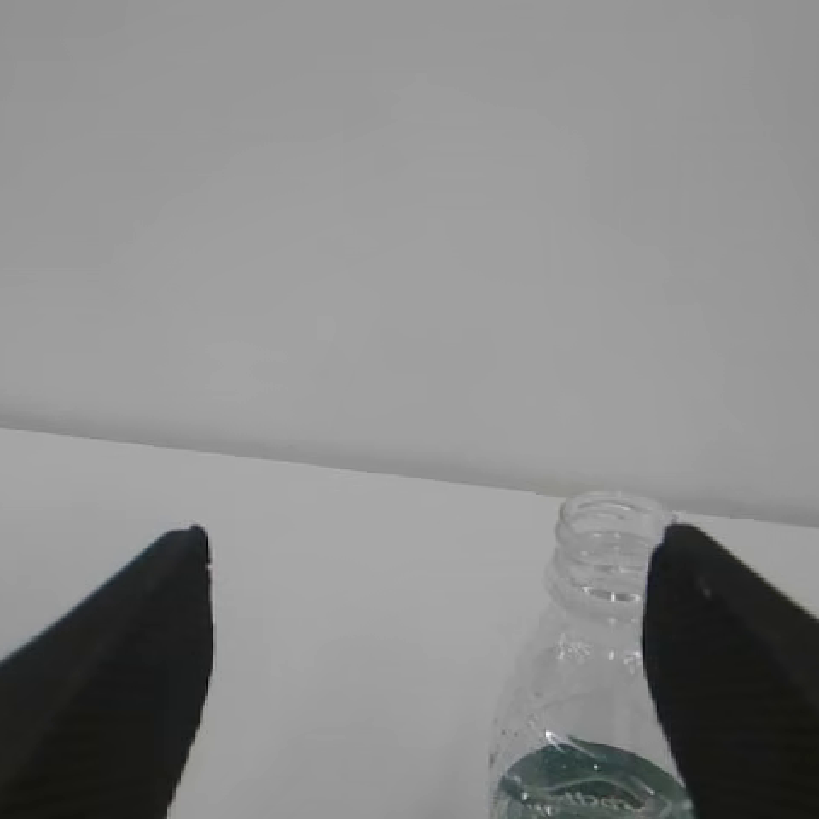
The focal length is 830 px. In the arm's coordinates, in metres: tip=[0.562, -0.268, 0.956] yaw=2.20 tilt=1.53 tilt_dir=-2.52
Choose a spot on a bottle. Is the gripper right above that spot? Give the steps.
Bottle: pixel (580, 749)
Spot straight below the gripper: below the picture
Error right in the picture ~ 0.044 m
Error up in the picture ~ 0.046 m
Picture right, in the arm's axes = (cos(yaw), sin(yaw)) = (cos(2.20), sin(2.20)) = (-0.589, 0.808)
Picture up, in the arm's axes = (-sin(yaw), cos(yaw)) = (-0.808, -0.589)
Move = error right * picture right + error up * picture up = 0.044 * (-0.589, 0.808) + 0.046 * (-0.808, -0.589) = (-0.063, 0.008) m
Goal = tip + move = (0.562, -0.268) + (-0.063, 0.008) = (0.499, -0.260) m
Length of the move = sqrt((-0.063)**2 + 0.008**2) = 0.064 m
Lined up (within 0.02 m)? 0.064 >= 0.02, so no
